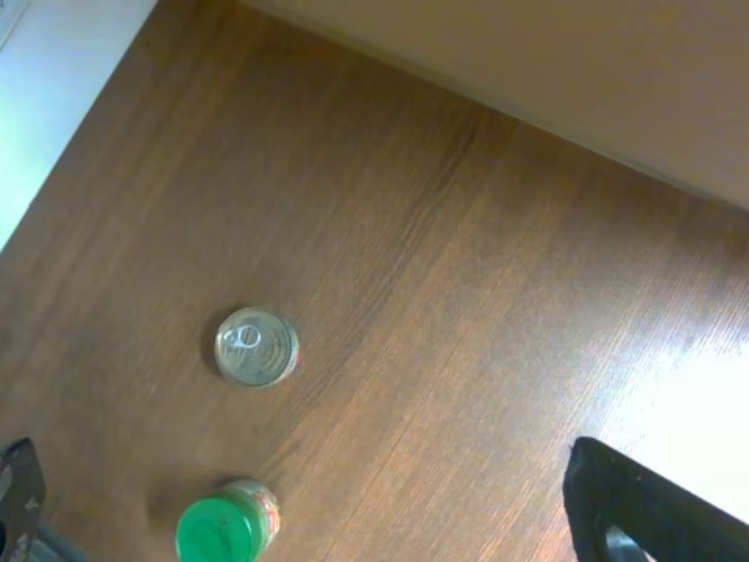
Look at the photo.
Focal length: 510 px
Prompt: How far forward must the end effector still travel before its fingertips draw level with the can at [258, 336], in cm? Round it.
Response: 34

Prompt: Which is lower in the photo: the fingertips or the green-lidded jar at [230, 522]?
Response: the green-lidded jar at [230, 522]

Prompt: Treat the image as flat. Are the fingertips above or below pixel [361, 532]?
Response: above

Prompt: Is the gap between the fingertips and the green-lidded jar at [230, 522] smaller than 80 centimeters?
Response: yes

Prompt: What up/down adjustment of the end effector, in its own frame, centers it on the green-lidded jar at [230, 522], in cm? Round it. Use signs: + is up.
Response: -27

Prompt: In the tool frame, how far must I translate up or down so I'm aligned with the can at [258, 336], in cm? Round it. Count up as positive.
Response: -17

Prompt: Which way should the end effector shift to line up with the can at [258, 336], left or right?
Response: left

